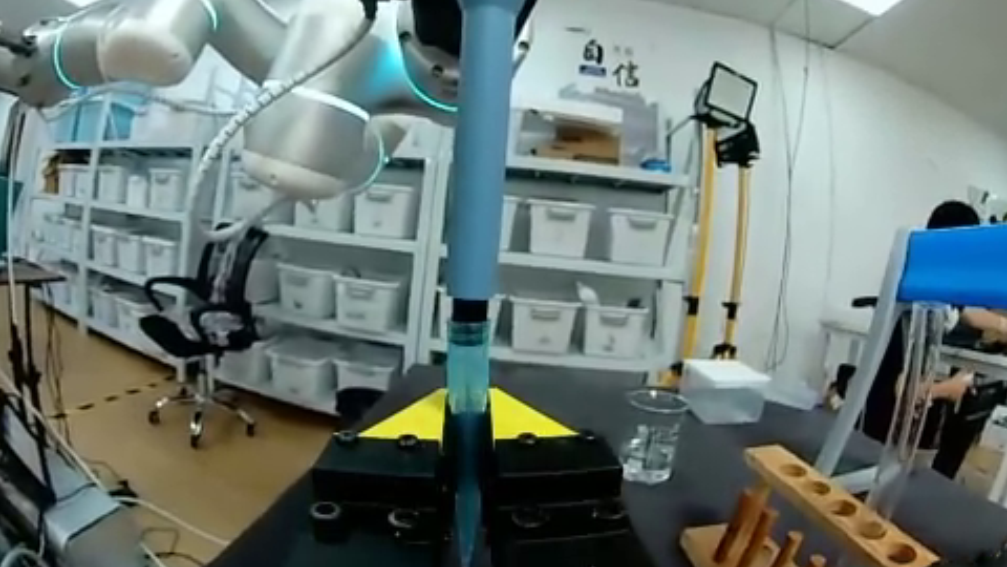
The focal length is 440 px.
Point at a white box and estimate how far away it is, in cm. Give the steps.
Pixel: (561, 223)
Endpoints: (531, 226), (588, 230)
Span in pixels = sqrt((588 - 531)**2 + (230 - 226)**2) = 57 px
Physical span ~ 24.6 cm
Depth = focal length * physical span / span in pixels = 440 * 24.6 / 57 = 189.9 cm
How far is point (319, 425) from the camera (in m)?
1.968
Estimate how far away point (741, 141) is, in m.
1.809
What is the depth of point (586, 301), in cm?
182.1
